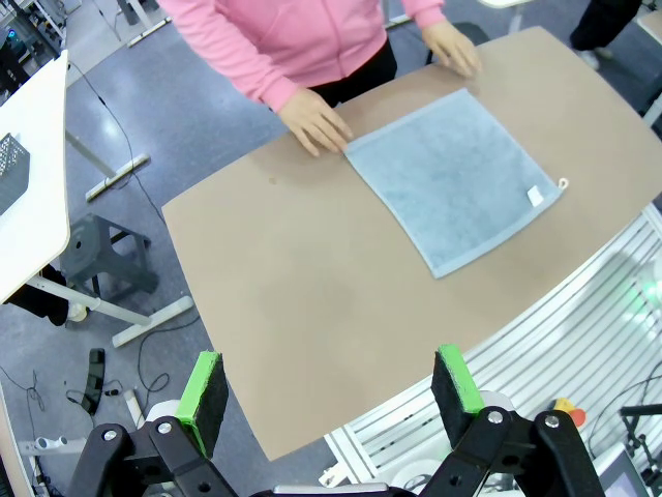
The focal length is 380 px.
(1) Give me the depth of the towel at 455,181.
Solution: 72.4 centimetres.
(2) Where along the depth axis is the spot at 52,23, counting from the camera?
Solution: 272.8 centimetres.
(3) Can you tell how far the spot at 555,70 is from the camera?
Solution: 79.7 centimetres.
